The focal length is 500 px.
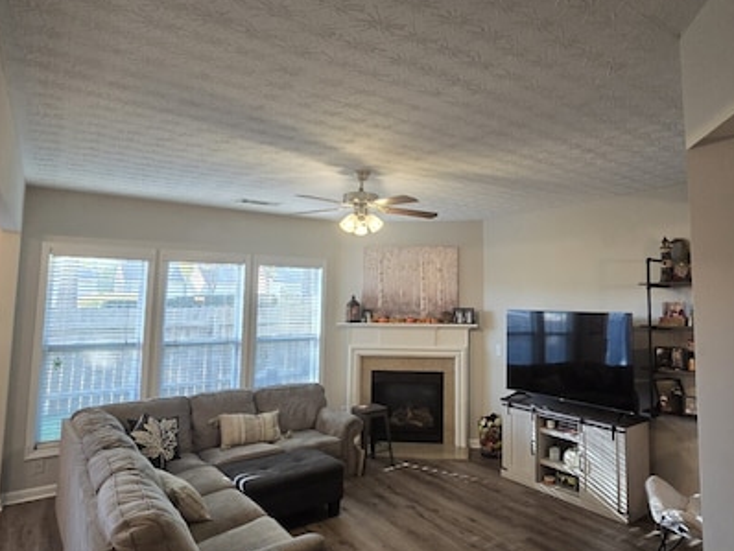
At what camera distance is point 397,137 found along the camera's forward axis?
305cm

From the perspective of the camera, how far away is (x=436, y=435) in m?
5.82

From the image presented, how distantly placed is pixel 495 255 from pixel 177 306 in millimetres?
3517

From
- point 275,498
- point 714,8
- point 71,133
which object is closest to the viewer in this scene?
point 714,8

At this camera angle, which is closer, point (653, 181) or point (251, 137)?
point (251, 137)

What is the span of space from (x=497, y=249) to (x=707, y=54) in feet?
14.1

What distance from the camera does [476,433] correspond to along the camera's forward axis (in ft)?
18.9

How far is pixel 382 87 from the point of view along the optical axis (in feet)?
7.73

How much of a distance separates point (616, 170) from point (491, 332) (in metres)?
2.70

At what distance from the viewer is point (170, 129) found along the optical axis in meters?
3.14

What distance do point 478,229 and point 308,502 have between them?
3.52 m

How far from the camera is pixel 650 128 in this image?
8.68ft

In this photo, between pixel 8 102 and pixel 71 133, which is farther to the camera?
pixel 71 133

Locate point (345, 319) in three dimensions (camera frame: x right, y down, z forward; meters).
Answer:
(-0.21, 0.53, 6.24)

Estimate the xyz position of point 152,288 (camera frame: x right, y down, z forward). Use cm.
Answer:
(-209, 11, 536)

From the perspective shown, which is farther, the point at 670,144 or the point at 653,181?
the point at 653,181

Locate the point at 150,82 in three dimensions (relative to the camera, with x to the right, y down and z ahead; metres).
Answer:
(-0.99, -0.92, 2.47)

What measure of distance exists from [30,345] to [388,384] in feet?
11.4

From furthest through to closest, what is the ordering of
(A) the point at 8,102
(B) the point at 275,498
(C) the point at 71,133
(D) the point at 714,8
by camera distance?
(B) the point at 275,498
(C) the point at 71,133
(A) the point at 8,102
(D) the point at 714,8

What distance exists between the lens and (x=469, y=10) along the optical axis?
1.67m

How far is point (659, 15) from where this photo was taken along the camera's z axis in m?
1.57

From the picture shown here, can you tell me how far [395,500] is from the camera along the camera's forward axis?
4432 millimetres

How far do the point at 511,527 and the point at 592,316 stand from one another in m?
1.88
